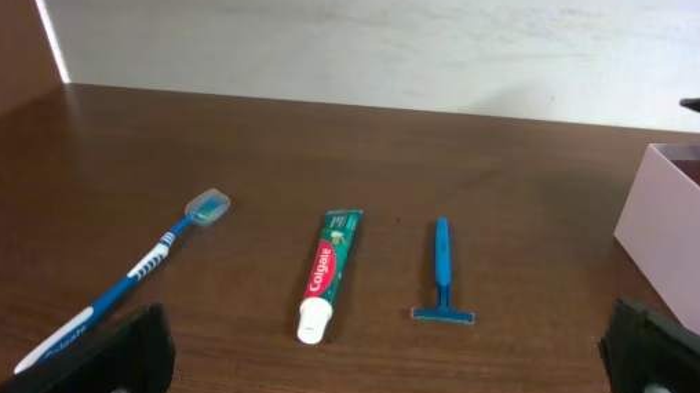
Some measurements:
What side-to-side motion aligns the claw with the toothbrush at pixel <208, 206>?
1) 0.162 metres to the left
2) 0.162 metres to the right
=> 1)
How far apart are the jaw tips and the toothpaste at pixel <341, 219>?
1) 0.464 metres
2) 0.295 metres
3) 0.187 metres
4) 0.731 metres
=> 2)
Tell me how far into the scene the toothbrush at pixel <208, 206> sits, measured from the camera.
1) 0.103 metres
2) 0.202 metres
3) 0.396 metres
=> 3)
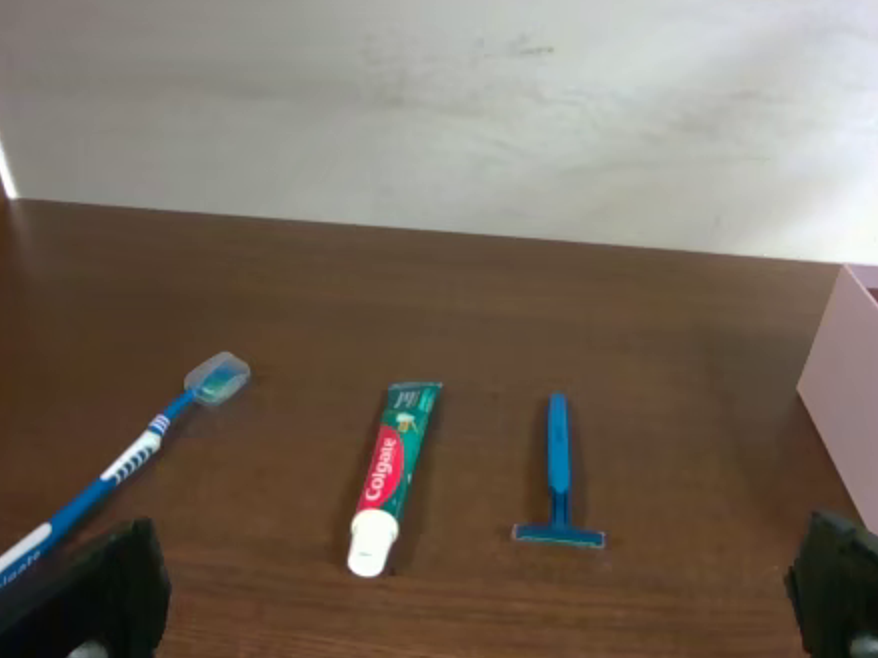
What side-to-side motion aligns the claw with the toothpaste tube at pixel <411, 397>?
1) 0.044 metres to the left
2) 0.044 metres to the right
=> 1)
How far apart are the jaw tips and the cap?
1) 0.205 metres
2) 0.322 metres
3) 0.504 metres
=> 1)
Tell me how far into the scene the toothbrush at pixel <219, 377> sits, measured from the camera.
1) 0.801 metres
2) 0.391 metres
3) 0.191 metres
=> 2)
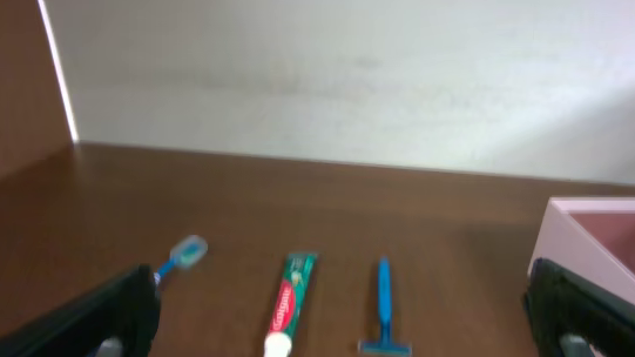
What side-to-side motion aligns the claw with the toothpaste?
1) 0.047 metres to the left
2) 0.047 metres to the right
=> 1)
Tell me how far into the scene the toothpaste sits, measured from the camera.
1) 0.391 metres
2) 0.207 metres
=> 1)
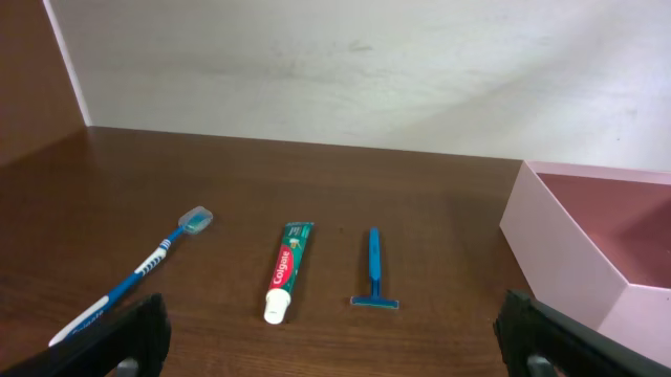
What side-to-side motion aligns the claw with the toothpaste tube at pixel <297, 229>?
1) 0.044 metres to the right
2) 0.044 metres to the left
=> 2)
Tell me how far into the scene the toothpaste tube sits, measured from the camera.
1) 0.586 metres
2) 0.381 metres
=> 2)
